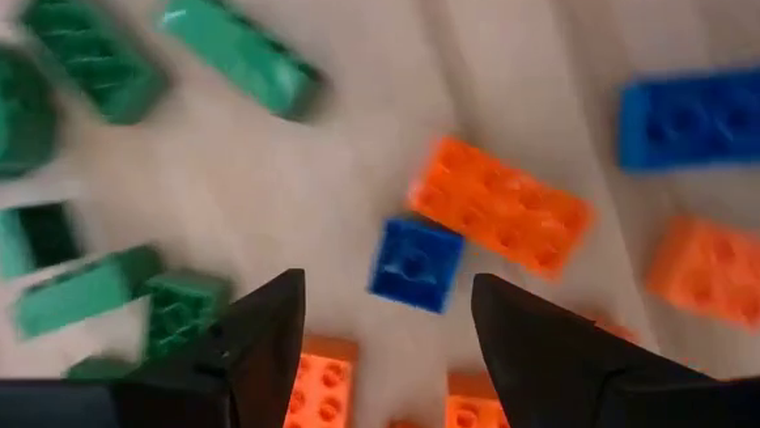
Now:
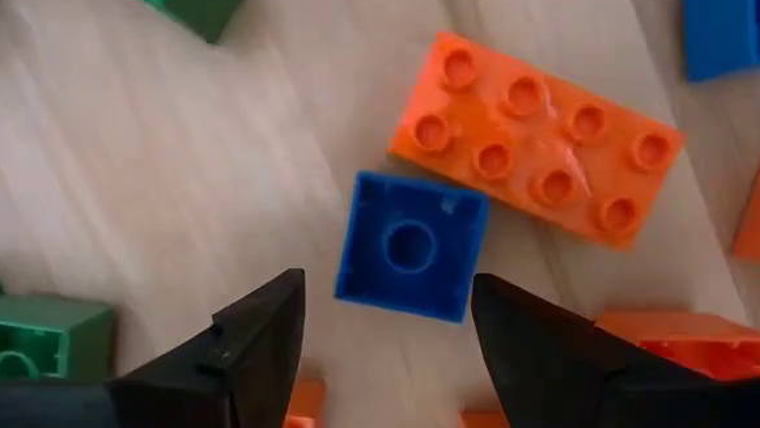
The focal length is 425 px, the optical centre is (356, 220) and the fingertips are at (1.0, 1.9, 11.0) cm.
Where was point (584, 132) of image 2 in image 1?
[528, 205]
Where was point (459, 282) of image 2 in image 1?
[445, 289]
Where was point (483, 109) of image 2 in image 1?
[466, 186]
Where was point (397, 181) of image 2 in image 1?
[409, 226]
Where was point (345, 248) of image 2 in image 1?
[374, 265]
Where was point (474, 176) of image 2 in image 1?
[458, 226]
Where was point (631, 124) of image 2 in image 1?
[559, 202]
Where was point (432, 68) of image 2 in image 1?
[436, 159]
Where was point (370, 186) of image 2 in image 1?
[392, 228]
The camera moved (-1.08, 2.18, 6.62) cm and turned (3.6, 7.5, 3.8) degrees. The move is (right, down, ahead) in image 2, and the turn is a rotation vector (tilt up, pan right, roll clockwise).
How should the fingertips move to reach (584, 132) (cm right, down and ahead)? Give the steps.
In image 1: (528, 205)
Lens distortion: small
With the camera's turn undone = (528, 205) rotated by (-3.6, -7.5, -3.8) degrees = (466, 223)
Parallax in x = 466 - 584 = -118 px
Pixels from centre = 466 - 356 = 110 px
Depth = (focal length × move right - pixels from centre × move ahead) / parallax = (425 × (-1.08) - 110 × 6.62) / (-118) = (-459 - 728.2) / (-118) = -1187.2 / (-118) = 10.1 cm
Right of the camera = (x - centre x) × depth / focal length = (584 - 356) × 10.1 / 425 = 5.4 cm
Down from the camera = (y - centre y) × depth / focal length = (132 - 220) × 10.1 / 425 = -2.1 cm
Offset = (right, down, depth) - fingertips = (5.4, -2.1, 10.1) - (1.0, 1.9, 11.0) = (4.4, -4.0, -0.9) cm
If I closed now, would that point be between the fingertips? no
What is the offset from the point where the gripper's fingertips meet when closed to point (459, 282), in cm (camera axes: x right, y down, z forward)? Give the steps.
In image 1: (445, 289)
Lens distortion: small
With the camera's turn undone = (445, 289) rotated by (-3.6, -7.5, -3.8) degrees = (394, 311)
Parallax in x = 394 - 459 = -65 px
Pixels from centre = 394 - 356 = 38 px
Depth = (focal length × move right - pixels from centre × move ahead) / parallax = (425 × (-1.08) - 38 × 6.62) / (-65) = (-459 - 251.56) / (-65) = -710.56 / (-65) = 10.9 cm
Right of the camera = (x - centre x) × depth / focal length = (459 - 356) × 10.9 / 425 = 2.6 cm
Down from the camera = (y - centre y) × depth / focal length = (282 - 220) × 10.9 / 425 = 1.6 cm
Offset = (right, down, depth) - fingertips = (2.6, 1.6, 10.9) - (1.0, 1.9, 11.0) = (1.6, -0.3, -0.1) cm
If I closed now, would that point be between the fingertips? yes
